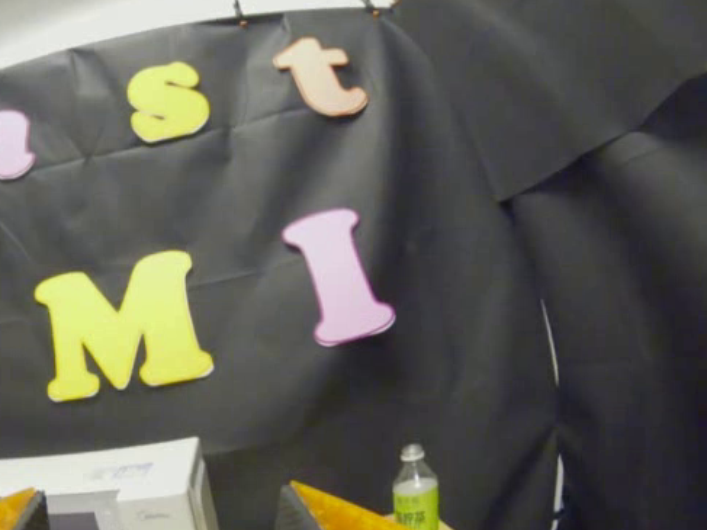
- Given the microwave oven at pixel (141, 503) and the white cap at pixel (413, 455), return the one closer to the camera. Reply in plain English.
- Of the microwave oven at pixel (141, 503) and the white cap at pixel (413, 455), nearest the camera position is the microwave oven.
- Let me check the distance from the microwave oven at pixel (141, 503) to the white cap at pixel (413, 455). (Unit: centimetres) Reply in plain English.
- The direct distance between the microwave oven at pixel (141, 503) and the white cap at pixel (413, 455) works out to 33.6 centimetres.
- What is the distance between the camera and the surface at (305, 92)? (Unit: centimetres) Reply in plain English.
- The depth of the surface at (305, 92) is 108.7 centimetres.
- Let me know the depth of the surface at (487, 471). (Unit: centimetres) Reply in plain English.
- From where the picture was taken, the surface at (487, 471) is about 91.5 centimetres away.
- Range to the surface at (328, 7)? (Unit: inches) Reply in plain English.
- The surface at (328, 7) has a depth from the camera of 48.9 inches.
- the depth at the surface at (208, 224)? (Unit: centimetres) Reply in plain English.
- The camera sees the surface at (208, 224) at a depth of 94.1 centimetres.
